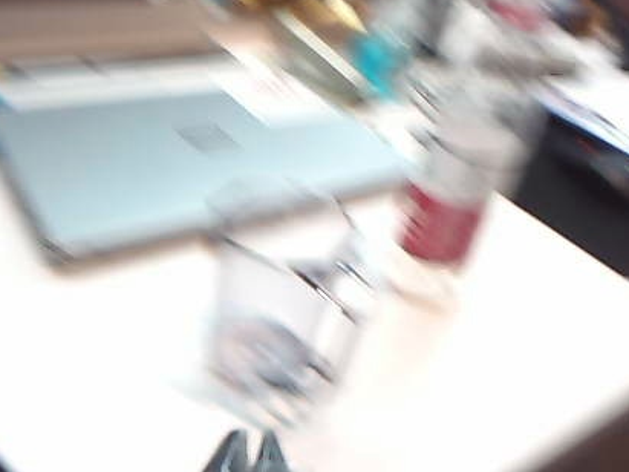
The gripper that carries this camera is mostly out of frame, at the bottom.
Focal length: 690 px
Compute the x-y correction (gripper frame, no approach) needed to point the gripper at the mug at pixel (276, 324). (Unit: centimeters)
1.6 cm to the left, then 16.5 cm down
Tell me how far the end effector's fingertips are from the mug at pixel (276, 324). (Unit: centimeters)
27.4 cm
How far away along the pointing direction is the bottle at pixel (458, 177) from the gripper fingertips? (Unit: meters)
0.324 m
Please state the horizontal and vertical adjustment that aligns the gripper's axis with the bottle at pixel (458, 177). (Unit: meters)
0.095 m to the right, then 0.133 m down
